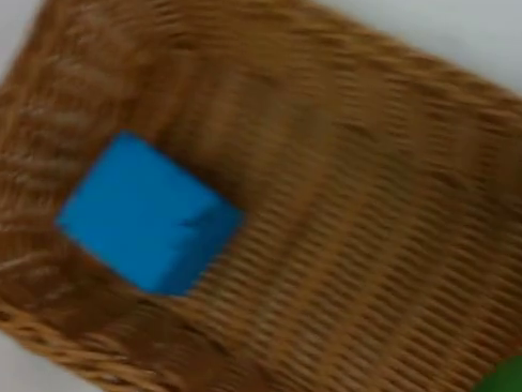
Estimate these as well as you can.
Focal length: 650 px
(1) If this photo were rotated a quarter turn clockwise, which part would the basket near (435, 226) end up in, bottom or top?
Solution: bottom
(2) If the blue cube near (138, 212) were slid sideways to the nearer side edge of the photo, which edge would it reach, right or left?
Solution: left
